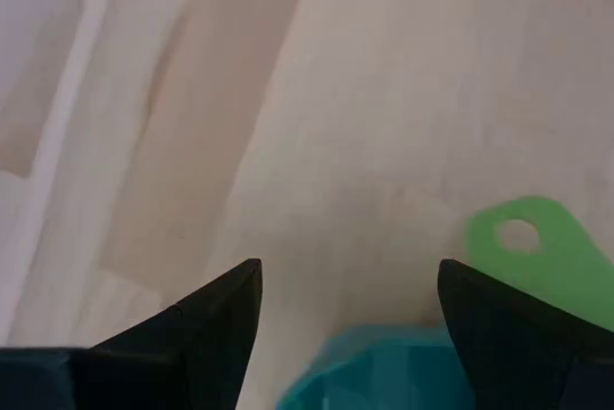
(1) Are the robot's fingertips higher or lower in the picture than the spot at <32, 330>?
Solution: higher
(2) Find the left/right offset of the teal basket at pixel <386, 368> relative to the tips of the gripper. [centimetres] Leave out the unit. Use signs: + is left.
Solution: -1.9
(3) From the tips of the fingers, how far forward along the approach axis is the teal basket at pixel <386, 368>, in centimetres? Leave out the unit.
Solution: 2.3
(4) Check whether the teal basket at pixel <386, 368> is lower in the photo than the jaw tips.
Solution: yes
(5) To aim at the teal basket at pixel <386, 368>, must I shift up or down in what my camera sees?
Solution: down
